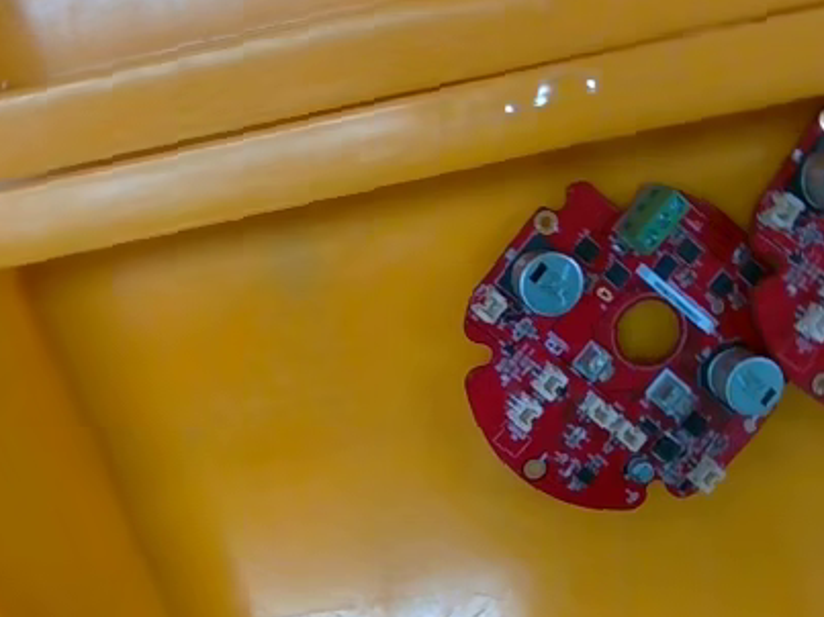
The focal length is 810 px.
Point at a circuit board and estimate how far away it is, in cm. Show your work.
Position in the image: (565, 407)
Opposite edges: (622, 213), (622, 507)
Size in the image = 507 - 213 = 294 px
Physical size ≈ 8.4 cm
Depth = focal length × physical size / size in the image = 810 × 8.4 / 294 = 23.1 cm
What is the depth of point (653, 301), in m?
0.225
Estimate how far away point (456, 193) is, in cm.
21.7
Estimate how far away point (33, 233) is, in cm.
15.9
